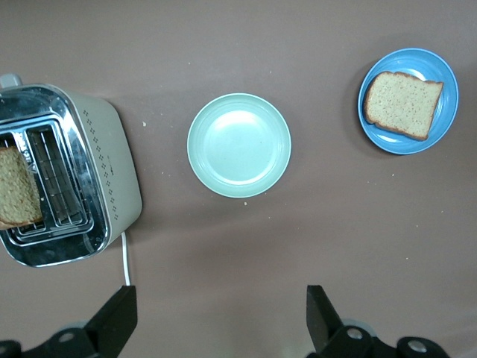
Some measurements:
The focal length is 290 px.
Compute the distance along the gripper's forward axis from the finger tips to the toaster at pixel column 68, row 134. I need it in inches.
About 9.0in, forward only.
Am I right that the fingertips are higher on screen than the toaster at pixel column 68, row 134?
No.
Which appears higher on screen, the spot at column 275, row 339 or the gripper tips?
The gripper tips are higher in the photo.
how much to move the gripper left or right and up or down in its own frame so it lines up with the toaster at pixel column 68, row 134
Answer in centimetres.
It's 22.0cm left and 10.6cm up.
